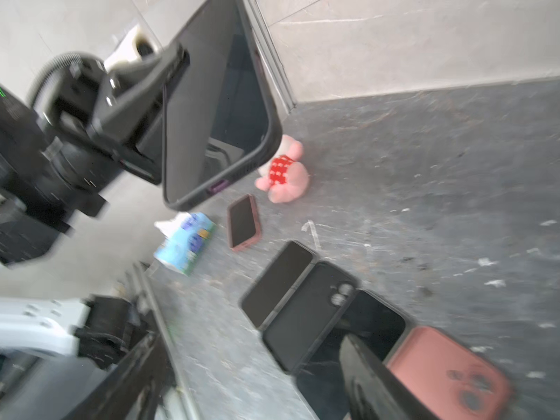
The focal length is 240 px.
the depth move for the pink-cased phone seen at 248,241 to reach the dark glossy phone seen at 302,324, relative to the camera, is closer
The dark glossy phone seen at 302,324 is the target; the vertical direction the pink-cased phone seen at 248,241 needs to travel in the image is down.
